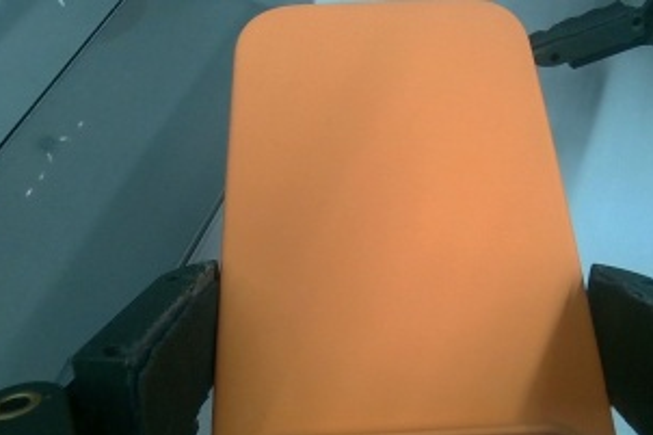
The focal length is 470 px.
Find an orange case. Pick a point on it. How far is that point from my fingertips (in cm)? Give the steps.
Where the fingertips would meet: pixel (401, 291), depth ≈ 11.4 cm
Orange case: pixel (409, 362), depth ≈ 8.2 cm
Forward = object depth - fingertip depth = 8.2 - 11.4 = -3.2 cm
Right of the fingertips ≈ -0.1 cm
Down from the fingertips ≈ 1.1 cm
Distance = sqrt(forward^2 + right^2 + down^2) = sqrt((-3.2)^2 + (-0.1)^2 + 1.1^2) = 3.4 cm
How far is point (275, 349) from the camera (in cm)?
8.3
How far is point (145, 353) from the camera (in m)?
0.07
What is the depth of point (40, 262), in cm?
18.2
